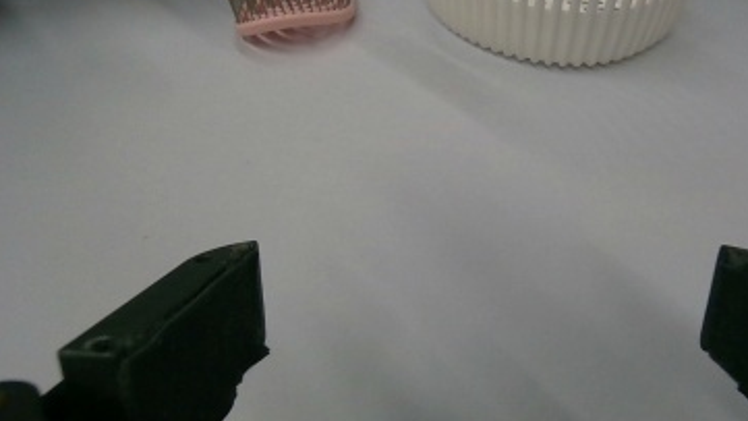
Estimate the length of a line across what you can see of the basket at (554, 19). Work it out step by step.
Actual size ≈ 12.1 cm
Edges: (440, 19), (674, 19)
Apparent size = 674 - 440 = 234 px
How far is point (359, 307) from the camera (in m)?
0.154
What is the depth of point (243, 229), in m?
0.179
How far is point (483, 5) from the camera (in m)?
0.220
